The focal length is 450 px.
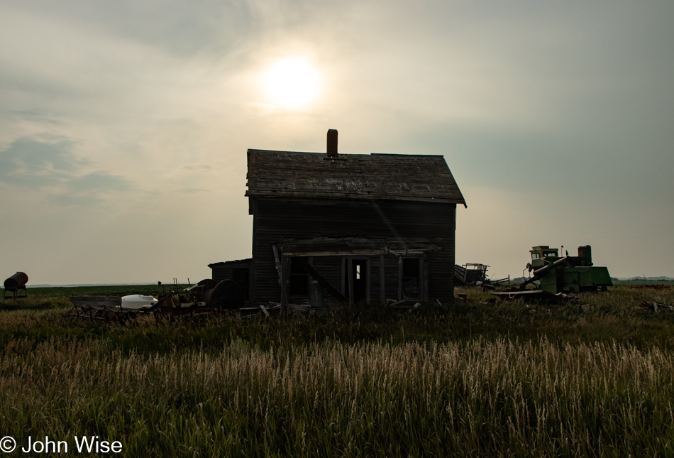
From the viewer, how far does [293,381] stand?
4.76 metres

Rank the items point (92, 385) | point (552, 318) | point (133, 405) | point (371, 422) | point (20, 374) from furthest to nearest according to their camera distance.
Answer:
point (552, 318), point (20, 374), point (92, 385), point (133, 405), point (371, 422)

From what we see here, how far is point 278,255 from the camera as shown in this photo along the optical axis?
16797mm

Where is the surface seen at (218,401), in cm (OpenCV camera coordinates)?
(-116, 170, 444)

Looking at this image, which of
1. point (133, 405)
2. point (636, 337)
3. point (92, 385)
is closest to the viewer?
point (133, 405)

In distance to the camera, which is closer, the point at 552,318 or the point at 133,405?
the point at 133,405

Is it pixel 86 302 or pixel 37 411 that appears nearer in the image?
pixel 37 411

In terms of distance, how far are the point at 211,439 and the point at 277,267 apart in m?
12.2

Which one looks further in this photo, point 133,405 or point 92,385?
point 92,385

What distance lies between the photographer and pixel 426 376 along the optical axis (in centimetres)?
473

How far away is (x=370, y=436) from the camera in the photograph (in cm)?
358

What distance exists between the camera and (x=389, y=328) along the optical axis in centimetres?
1022

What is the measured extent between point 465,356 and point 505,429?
2340 mm

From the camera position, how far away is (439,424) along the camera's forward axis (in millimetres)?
3828

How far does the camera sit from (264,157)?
64.4ft

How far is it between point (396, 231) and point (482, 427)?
1422 cm

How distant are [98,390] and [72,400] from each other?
0.31 m

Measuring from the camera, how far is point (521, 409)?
3.96 m

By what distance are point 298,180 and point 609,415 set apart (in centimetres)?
1518

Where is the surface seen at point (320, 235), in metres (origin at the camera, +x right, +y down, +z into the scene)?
(-0.64, 0.25, 17.42)

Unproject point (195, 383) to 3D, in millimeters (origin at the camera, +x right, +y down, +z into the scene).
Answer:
(-1516, 1657, 4832)

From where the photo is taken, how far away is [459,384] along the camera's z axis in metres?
4.73

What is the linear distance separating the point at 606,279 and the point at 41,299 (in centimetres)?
3461
